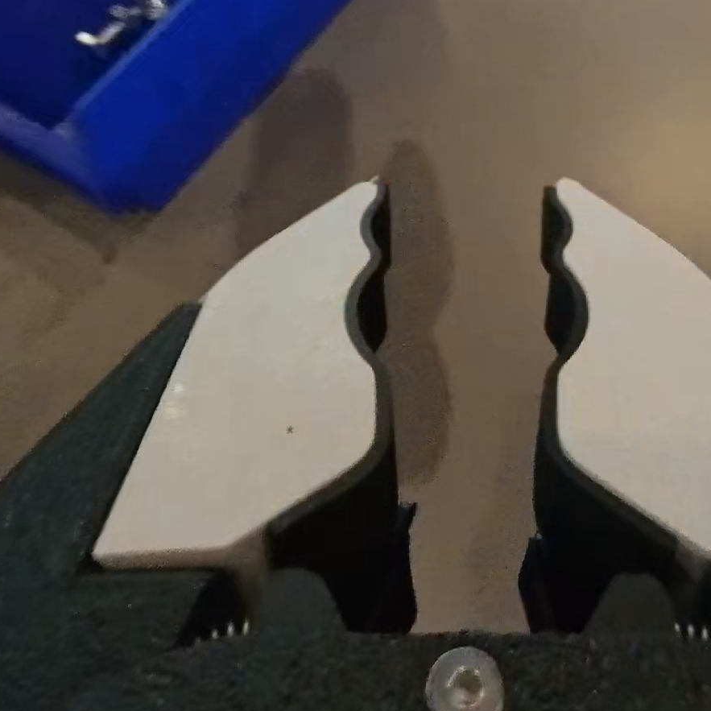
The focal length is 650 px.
What's nearer the camera in this picture, the point at (313, 343) or the point at (328, 179)?
Answer: point at (313, 343)
Next, the distance between the point at (684, 237) and the point at (313, 343). [millimetres]
Answer: 306
Which of the point at (211, 345) and the point at (671, 54) is the camera farther from?
Answer: point at (671, 54)
Please give distance of the point at (211, 345) from the point at (671, 54). [millimetres]
Answer: 386
The point at (684, 237) or the point at (49, 527): which one is farther away from the camera?
Answer: point at (684, 237)
Tell me the distance between the camera and the point at (163, 556). [millimetres]
Answer: 70
Tell me the distance between the point at (163, 556) and the point at (328, 179). [millimetres]
Answer: 309
